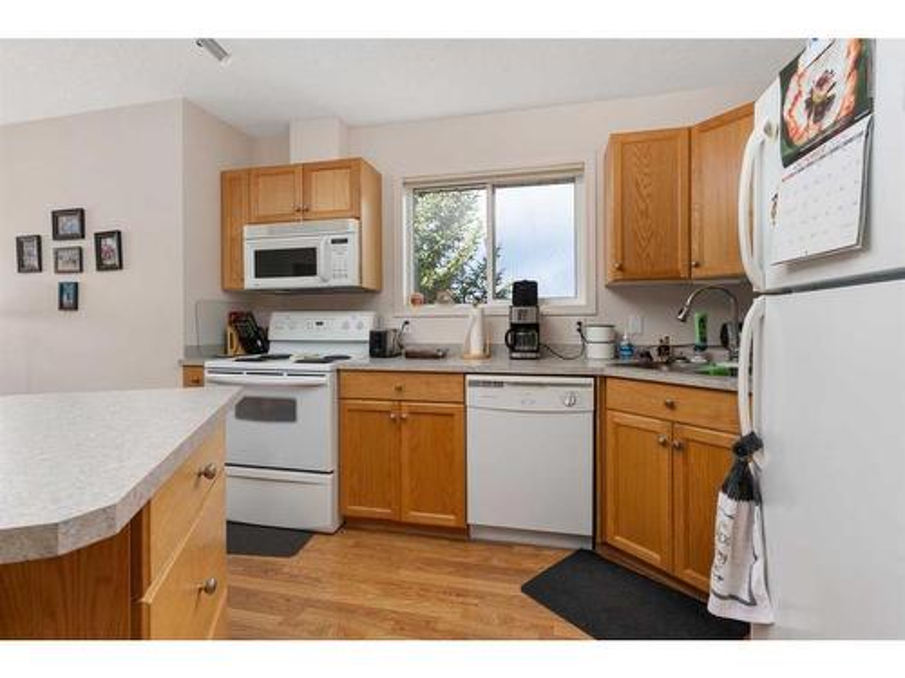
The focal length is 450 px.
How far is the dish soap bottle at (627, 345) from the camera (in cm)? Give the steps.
Opposite edges: (626, 330), (626, 359)
True size ≈ 16.2 cm
Apparent size = 359 − 330 = 29 px
Distance = focal length × true size / apparent size = 450 × 16.2 / 29 = 251.4 cm
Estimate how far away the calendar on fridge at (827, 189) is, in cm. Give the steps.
Opposite edges: (871, 114), (771, 263)
True size ≈ 32.7 cm
Apparent size = √((871 − 771)² + (263 − 114)²) = 179 px
Distance = focal length × true size / apparent size = 450 × 32.7 / 179 = 82.2 cm
